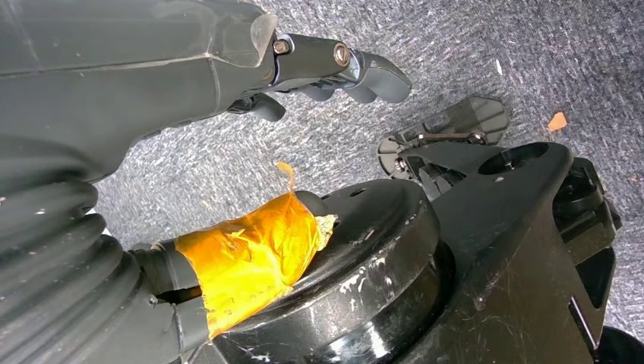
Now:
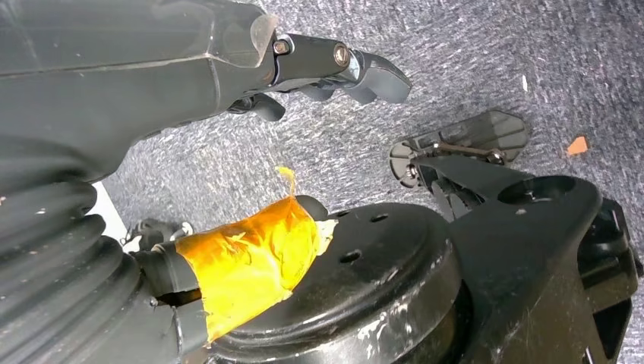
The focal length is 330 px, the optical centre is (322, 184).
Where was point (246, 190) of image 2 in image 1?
[241, 204]
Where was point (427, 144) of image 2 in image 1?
[413, 136]
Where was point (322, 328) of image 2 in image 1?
[307, 289]
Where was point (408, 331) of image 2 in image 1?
[389, 283]
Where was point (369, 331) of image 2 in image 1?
[350, 285]
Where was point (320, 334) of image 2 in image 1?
[305, 295]
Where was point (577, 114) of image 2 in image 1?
[552, 91]
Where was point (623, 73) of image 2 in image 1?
[590, 46]
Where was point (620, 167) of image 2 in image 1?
[601, 137]
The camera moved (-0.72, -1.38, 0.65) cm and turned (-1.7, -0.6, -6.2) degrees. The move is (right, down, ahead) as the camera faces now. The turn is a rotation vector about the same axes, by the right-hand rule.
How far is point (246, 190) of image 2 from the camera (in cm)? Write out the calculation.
In image 1: (241, 204)
Lens distortion: small
With the camera's turn undone = (241, 204) rotated by (1.7, 0.6, 6.2) degrees = (244, 186)
Disparity in y = 186 - 190 = -4 px, too small to triangulate
Depth ~ 86.5 cm
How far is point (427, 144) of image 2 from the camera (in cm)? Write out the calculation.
In image 1: (413, 136)
Lens distortion: small
With the camera's turn undone = (413, 136) rotated by (1.7, 0.6, 6.2) degrees = (422, 136)
Disparity in y = 136 - 144 = -8 px, too small to triangulate
Depth ~ 58.7 cm
